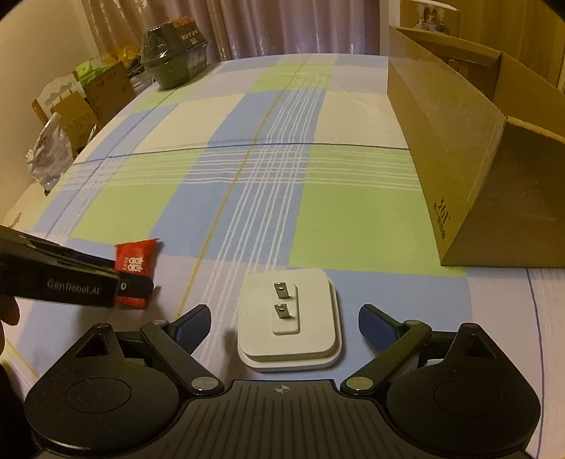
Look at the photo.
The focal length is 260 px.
1. For pixel column 159, row 57 and pixel column 166, row 268, whose distance to the camera is larger?
Pixel column 159, row 57 is the farther one.
2. Estimate, in the real 3D scene, the distance from pixel column 375, row 38 to pixel column 359, row 134. Roughly is fine.
It's about 128 centimetres.
3. i need the depth for pixel column 468, row 141
Roughly is fine.
It's 13 centimetres away.
4. quick q: pixel column 359, row 134 farther from cam than pixel column 445, row 310? True or false?
True.
5. Pixel column 375, row 38 or pixel column 403, row 328: which one is nearer the camera?
Pixel column 403, row 328 is nearer.
6. Estimate the true distance between pixel column 468, row 141 and pixel column 403, row 328. Roughly is fine.
Roughly 12 centimetres.
